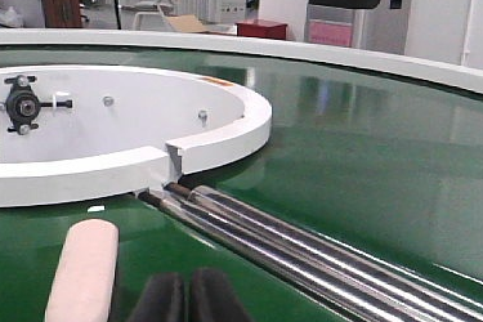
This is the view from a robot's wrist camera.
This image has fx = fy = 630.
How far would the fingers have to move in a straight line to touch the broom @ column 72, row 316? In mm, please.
Around 250 millimetres

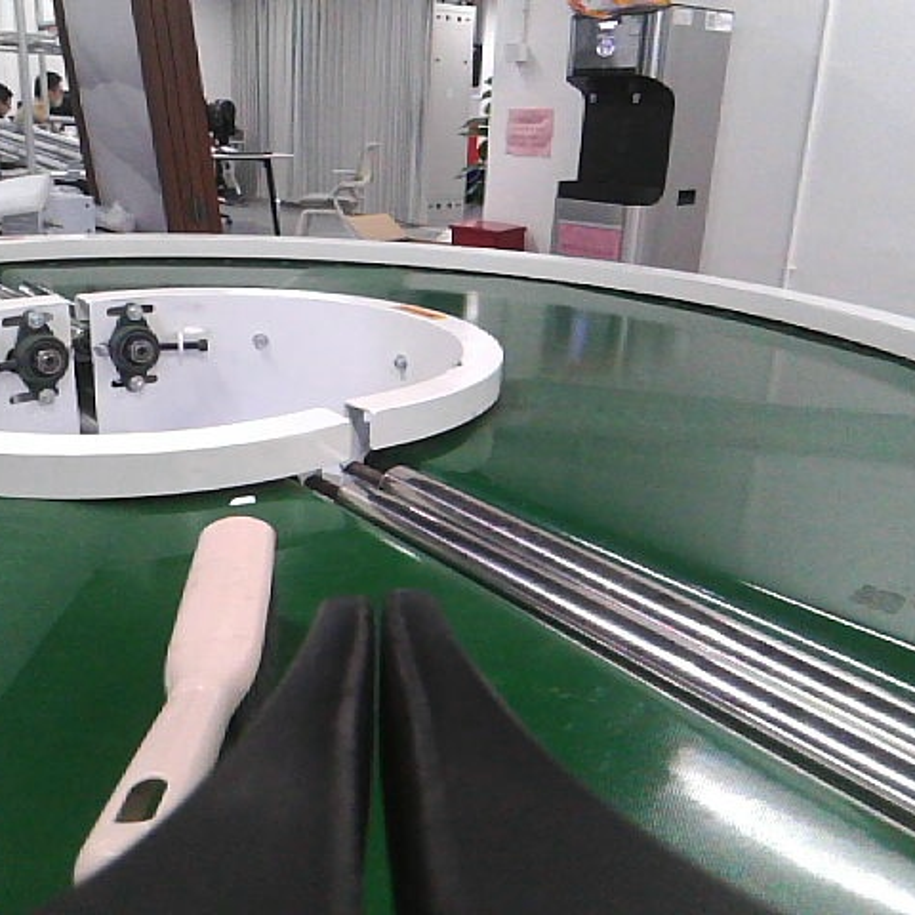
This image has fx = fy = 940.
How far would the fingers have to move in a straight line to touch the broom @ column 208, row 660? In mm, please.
Around 248 millimetres

